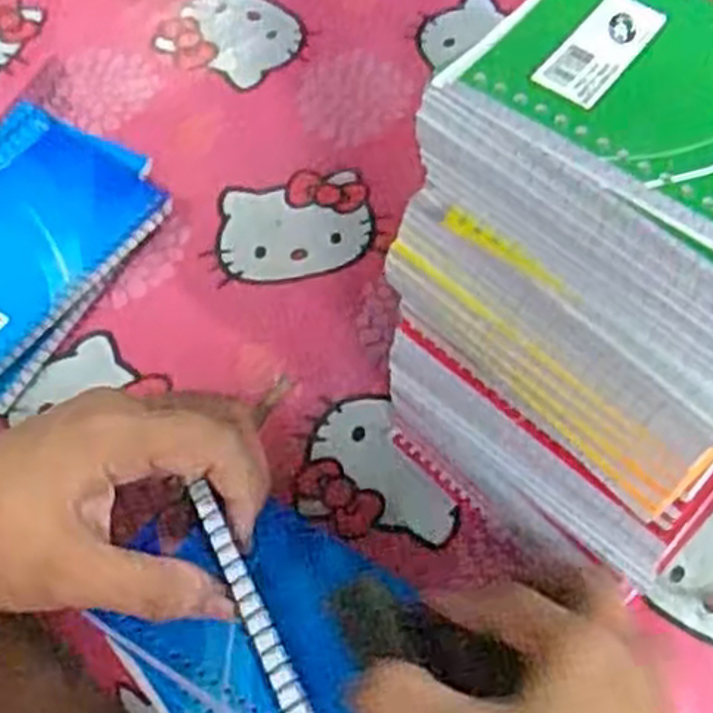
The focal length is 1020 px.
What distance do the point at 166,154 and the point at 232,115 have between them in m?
0.045

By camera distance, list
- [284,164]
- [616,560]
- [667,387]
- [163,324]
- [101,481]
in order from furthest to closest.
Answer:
[284,164], [163,324], [616,560], [101,481], [667,387]

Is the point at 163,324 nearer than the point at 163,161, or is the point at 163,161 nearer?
the point at 163,324

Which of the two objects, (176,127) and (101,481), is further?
(176,127)

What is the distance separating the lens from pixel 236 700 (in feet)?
1.294

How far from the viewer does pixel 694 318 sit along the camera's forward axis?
0.913ft

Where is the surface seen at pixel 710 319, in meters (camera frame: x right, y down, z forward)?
(0.097, -0.010, 0.274)

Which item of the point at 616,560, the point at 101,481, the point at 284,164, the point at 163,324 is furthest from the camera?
the point at 284,164

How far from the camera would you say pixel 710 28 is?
297 millimetres

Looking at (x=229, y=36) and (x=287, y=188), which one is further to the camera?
(x=229, y=36)

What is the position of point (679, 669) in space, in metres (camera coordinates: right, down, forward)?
(0.136, 0.132, 0.418)

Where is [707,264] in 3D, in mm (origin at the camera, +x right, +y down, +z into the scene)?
(92, -24, 262)

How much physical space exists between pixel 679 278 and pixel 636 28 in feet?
0.262

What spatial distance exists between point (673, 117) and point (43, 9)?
0.455 meters

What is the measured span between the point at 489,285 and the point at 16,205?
10.76 inches

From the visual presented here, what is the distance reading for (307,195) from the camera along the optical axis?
558 millimetres

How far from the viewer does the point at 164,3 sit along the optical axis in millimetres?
621

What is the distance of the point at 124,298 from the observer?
1.702 ft

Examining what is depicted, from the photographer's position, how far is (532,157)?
0.281 meters

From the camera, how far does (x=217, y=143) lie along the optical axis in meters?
0.575

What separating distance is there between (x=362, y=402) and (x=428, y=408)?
0.080 meters

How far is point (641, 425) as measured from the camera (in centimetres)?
32.7

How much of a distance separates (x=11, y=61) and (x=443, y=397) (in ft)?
1.160
